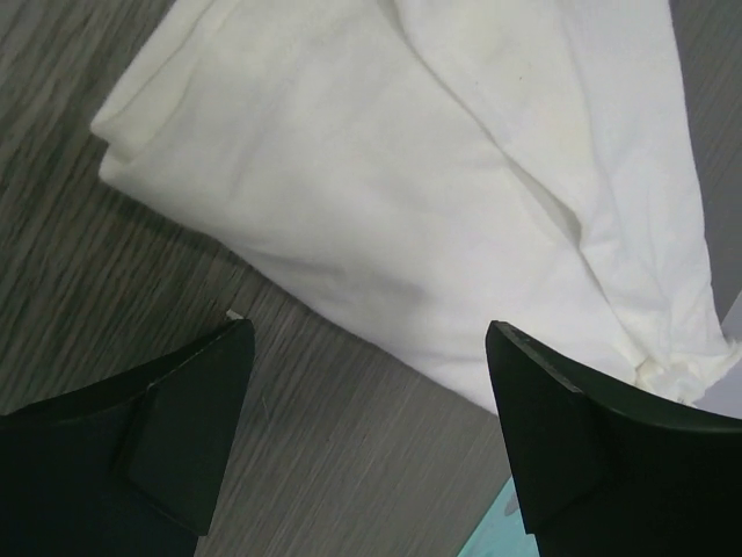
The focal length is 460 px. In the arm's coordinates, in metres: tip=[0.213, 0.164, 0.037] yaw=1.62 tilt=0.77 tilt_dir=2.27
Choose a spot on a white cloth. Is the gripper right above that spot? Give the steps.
White cloth: at (438, 168)
Spot straight below the gripper: (326, 305)
Gap right in the picture ≈ 0.050 m
Gap up in the picture ≈ 0.045 m
Picture right, in the arm's axes = (cos(yaw), sin(yaw)) = (cos(1.62), sin(1.62)) = (-0.049, 0.999)
Picture up, in the arm's axes = (-sin(yaw), cos(yaw)) = (-0.999, -0.049)
Move = gap right · picture right + gap up · picture up = 0.050 · (-0.049, 0.999) + 0.045 · (-0.999, -0.049) = (-0.047, 0.048) m
New position = tip + move = (0.213, 0.164) + (-0.047, 0.048) = (0.166, 0.212) m
Length of the move = √((-0.047)² + 0.048²) = 0.067 m
Lined up (within 0.02 m)? 0.067 ≥ 0.02, so no
